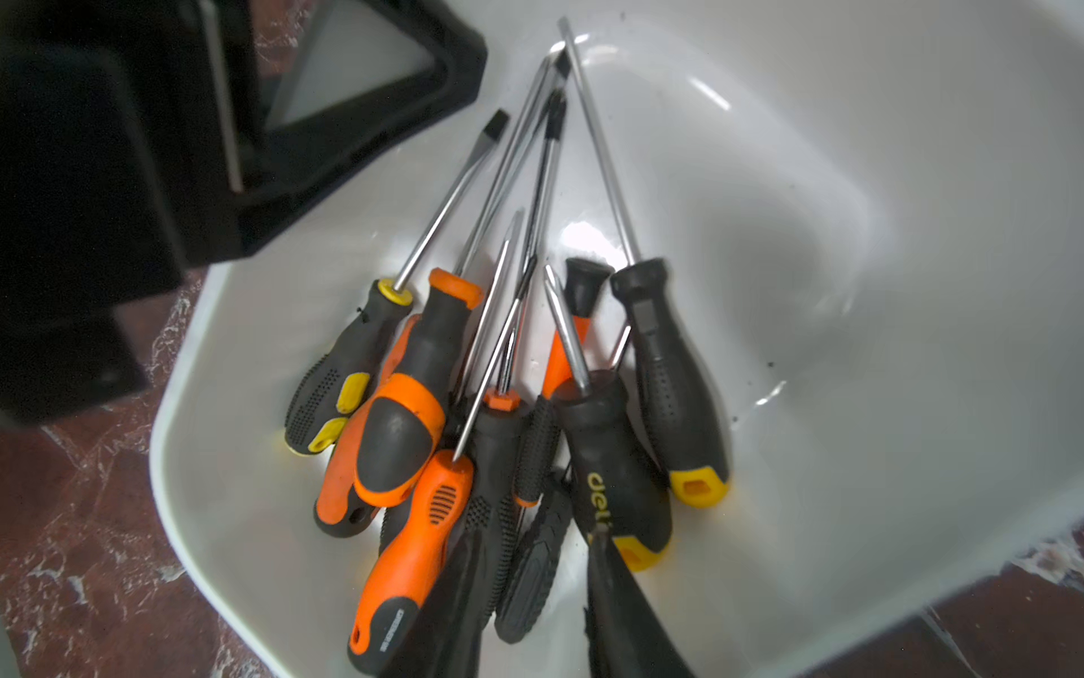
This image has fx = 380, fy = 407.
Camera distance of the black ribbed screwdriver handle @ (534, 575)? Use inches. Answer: 6.0 inches.
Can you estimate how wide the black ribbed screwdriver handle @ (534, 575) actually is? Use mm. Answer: 17 millimetres.
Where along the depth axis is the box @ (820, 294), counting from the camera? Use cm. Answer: 11.9 centimetres.
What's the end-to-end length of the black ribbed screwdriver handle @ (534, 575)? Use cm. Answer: 6.4 centimetres.
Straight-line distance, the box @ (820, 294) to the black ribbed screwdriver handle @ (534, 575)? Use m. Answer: 0.139 metres.
